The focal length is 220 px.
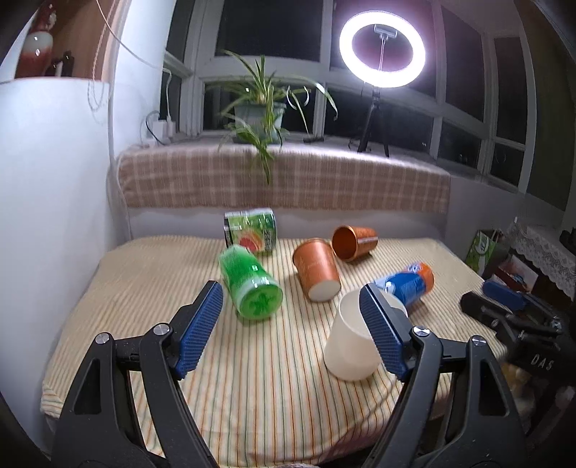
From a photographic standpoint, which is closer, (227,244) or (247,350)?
(247,350)

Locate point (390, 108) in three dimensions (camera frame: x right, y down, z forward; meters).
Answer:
(0.637, -0.751, 1.145)

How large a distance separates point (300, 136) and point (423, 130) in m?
0.885

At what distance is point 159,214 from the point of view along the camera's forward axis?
18.56 inches

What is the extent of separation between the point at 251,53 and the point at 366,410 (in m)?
1.383

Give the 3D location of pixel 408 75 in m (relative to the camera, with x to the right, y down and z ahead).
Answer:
(0.337, -0.431, 0.446)

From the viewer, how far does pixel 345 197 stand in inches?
20.35

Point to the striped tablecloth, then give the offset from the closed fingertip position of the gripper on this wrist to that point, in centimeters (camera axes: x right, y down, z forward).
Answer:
(252, 378), offset (-4.0, 13.1, 7.2)

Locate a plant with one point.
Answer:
[259, 108]

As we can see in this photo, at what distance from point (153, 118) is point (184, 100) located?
504 millimetres

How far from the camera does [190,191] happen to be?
1.506 feet

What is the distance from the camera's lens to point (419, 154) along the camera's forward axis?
1.279m

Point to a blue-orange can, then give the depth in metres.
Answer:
[409,283], 0.282 metres

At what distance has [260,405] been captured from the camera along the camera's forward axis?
172 millimetres

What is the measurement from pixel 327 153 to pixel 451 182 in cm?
42.3

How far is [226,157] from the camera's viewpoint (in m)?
0.441

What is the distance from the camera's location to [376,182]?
509 mm

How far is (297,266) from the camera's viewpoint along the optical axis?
0.354m

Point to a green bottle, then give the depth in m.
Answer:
(250, 284), 0.260 m

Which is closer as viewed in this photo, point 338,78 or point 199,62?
point 199,62

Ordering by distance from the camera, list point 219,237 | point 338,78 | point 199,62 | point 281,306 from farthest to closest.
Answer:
1. point 338,78
2. point 199,62
3. point 219,237
4. point 281,306

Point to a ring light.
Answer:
[382, 54]

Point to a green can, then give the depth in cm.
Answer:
(250, 230), 39.3 cm
